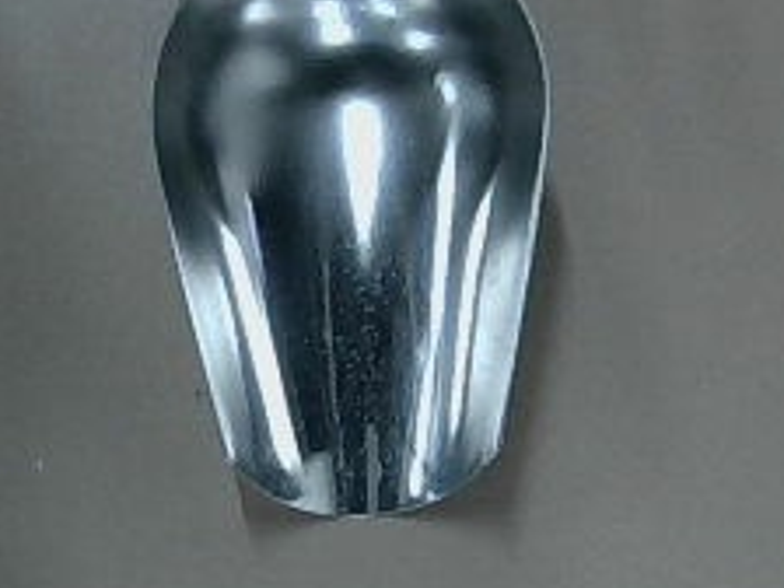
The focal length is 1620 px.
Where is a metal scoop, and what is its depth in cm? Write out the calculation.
Location: (348, 68)
Endpoints: (159, 73), (544, 73)
Apparent span = 544 − 159 = 385 px
Real span ≈ 9.3 cm
Distance from the camera = focal length × real span / apparent span = 1620 × 9.3 / 385 = 39.1 cm
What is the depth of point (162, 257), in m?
0.433
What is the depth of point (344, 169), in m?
0.397
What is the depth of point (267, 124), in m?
0.397
